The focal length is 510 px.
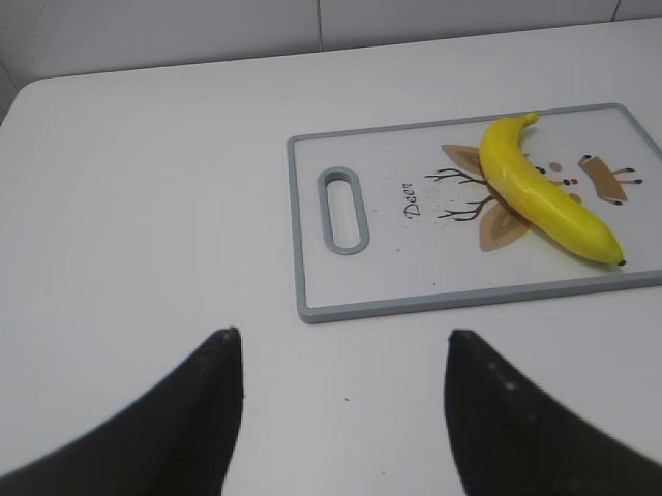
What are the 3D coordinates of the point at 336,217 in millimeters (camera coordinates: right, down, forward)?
(2, -14, 465)

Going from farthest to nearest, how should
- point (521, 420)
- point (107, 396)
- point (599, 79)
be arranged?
point (599, 79)
point (107, 396)
point (521, 420)

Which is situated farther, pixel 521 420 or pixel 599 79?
pixel 599 79

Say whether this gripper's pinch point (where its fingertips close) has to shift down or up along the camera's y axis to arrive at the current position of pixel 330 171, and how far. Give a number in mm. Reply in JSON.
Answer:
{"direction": "up", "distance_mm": 93}

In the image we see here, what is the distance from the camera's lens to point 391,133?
21.09 inches

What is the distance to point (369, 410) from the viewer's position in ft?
1.147

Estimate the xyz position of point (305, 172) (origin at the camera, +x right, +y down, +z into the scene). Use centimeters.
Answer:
(-2.8, -6.0, 50.4)

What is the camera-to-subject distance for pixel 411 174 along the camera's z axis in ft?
1.620

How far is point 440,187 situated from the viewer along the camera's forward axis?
1.571 feet

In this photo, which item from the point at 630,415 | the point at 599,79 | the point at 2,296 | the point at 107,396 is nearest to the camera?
the point at 630,415

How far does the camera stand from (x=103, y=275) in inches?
17.16

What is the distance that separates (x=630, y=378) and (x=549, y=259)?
105 mm

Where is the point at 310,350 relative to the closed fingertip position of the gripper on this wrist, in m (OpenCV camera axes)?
(-0.020, 0.057, 0.261)

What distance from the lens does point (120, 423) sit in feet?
0.259

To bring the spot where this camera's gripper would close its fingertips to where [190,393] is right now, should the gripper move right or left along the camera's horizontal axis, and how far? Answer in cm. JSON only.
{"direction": "left", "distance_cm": 2.7}

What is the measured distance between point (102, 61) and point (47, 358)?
1.348ft

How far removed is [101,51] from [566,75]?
562 mm

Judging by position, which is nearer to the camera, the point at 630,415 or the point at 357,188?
the point at 630,415

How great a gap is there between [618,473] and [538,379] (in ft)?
1.054

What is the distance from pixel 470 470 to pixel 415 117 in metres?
0.494

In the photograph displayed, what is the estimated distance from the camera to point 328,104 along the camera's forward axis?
0.581 meters

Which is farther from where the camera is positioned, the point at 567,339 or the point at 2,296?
the point at 2,296

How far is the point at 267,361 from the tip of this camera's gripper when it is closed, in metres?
0.269

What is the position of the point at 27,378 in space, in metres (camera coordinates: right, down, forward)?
(-0.226, 0.108, 0.377)

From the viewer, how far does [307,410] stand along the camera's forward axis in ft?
1.154

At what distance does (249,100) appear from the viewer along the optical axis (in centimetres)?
59.5

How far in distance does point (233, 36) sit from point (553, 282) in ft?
1.582
